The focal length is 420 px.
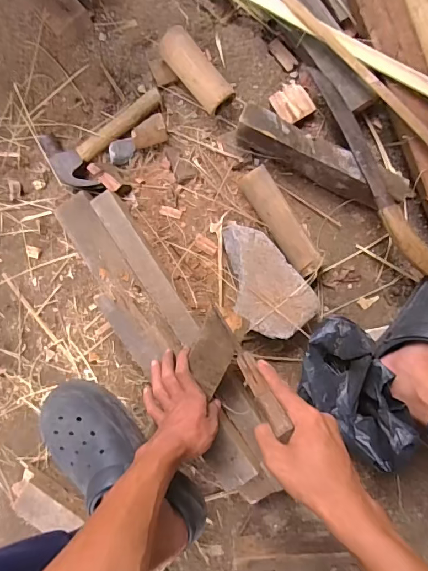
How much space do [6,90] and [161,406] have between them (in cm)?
58.1

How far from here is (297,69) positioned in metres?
0.703

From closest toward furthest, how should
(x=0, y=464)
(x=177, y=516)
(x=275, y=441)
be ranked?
(x=275, y=441)
(x=177, y=516)
(x=0, y=464)

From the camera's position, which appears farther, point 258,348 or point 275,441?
point 258,348

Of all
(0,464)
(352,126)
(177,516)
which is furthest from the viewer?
(0,464)

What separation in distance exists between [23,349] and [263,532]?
513 mm

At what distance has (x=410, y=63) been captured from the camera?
0.633 metres

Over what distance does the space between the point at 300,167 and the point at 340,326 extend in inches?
10.16

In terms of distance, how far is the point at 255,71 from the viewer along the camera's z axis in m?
0.700

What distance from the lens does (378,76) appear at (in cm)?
63.4

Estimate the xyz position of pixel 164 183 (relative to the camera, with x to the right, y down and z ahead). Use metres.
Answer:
(-0.083, -0.171, 0.705)

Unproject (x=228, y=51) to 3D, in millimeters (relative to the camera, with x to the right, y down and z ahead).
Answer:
(23, -388, 701)

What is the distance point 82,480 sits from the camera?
1.797 ft

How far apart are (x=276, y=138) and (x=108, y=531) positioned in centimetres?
54.6

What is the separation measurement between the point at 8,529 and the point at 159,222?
59.9 cm

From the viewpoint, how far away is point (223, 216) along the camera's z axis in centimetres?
69.4

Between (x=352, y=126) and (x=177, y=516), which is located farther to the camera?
(x=352, y=126)

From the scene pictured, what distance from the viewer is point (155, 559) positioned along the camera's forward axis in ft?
1.665

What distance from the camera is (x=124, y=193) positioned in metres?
0.713

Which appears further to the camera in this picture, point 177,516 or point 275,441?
point 177,516

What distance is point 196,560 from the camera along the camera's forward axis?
704mm

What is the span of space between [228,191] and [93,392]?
38.1 centimetres

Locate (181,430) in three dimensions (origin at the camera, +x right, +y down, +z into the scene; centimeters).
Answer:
(-3.9, 17.4, 50.4)
